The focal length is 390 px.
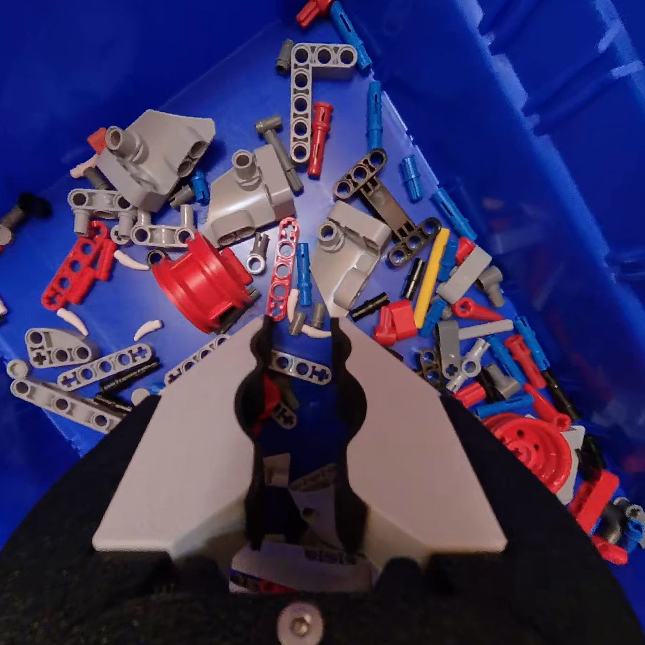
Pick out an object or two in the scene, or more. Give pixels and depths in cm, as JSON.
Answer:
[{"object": "blue bin", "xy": [43, 51], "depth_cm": 10.8}, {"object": "grey beam", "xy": [300, 367], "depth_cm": 15.3}, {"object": "thin red beam", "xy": [282, 268], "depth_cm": 15.3}, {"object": "bin walls", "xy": [590, 151], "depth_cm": 10.2}, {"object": "red wheel hub", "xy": [204, 283], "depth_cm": 12.8}]

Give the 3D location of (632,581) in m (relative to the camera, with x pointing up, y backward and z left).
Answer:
(-0.109, -0.157, -0.128)

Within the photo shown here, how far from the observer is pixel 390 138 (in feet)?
0.52

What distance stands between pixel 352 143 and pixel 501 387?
111 millimetres

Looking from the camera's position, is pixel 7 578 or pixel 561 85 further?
pixel 561 85

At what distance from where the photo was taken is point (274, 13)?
0.15 metres

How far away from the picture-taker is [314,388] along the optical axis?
15.7 centimetres

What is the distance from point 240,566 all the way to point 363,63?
19.8 centimetres

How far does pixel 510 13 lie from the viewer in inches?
3.98

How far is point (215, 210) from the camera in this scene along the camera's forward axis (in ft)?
0.49

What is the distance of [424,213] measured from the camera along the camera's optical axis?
15.9cm

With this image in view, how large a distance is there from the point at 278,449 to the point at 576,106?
0.466 feet

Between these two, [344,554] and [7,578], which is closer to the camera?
[7,578]

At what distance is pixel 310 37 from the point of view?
154 millimetres

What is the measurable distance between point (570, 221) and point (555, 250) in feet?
0.04

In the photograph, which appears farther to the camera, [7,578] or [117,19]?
[117,19]

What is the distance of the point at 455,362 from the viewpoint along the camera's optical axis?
0.504ft

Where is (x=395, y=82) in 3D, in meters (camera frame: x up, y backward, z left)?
(0.083, -0.148, -0.025)
